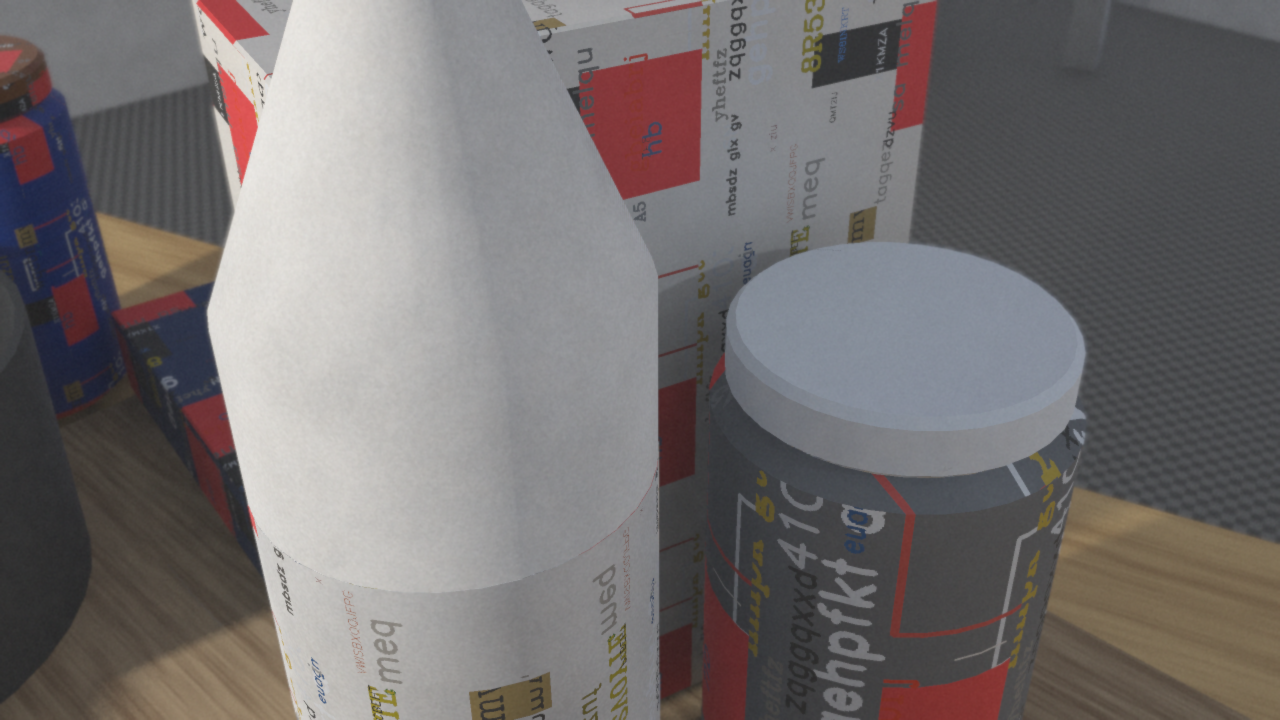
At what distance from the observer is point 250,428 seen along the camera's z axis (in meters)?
0.20

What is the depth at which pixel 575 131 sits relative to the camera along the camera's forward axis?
7.83 inches

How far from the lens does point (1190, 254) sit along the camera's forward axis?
211.2 cm

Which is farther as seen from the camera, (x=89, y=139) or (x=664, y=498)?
(x=89, y=139)

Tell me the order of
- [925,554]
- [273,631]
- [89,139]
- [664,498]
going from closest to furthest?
1. [925,554]
2. [664,498]
3. [273,631]
4. [89,139]

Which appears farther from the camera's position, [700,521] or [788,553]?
[700,521]

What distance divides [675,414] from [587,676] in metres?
0.11

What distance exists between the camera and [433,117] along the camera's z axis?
180 mm

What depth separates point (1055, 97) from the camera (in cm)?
270.6

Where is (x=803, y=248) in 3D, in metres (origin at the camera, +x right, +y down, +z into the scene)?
(0.041, -0.028, 0.321)

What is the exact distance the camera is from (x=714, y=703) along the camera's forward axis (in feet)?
1.05

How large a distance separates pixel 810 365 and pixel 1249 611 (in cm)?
23.6

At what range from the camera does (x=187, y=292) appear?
0.52 meters

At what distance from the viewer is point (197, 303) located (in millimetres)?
510

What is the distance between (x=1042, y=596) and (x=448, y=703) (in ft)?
0.46

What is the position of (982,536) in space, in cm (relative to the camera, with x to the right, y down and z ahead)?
(6.9, 3.6, 25.7)

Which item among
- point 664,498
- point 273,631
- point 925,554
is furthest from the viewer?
point 273,631

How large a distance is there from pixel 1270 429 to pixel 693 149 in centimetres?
164.2

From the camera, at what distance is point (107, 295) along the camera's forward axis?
1.661 ft

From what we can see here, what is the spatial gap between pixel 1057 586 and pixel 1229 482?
133.1cm

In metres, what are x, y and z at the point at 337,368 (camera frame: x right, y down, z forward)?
(-0.044, 0.001, 0.186)

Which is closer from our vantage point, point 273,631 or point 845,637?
point 845,637

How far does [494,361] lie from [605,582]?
0.05 metres
